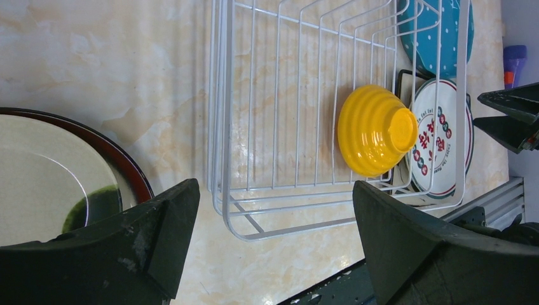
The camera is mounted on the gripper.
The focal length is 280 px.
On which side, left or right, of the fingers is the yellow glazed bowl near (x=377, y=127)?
right
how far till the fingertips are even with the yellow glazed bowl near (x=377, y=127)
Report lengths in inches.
5.8
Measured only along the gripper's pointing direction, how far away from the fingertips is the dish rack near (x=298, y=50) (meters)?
0.241
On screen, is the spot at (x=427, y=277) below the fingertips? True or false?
true
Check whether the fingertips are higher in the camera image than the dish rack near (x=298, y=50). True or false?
false
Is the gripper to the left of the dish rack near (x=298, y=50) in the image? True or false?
true
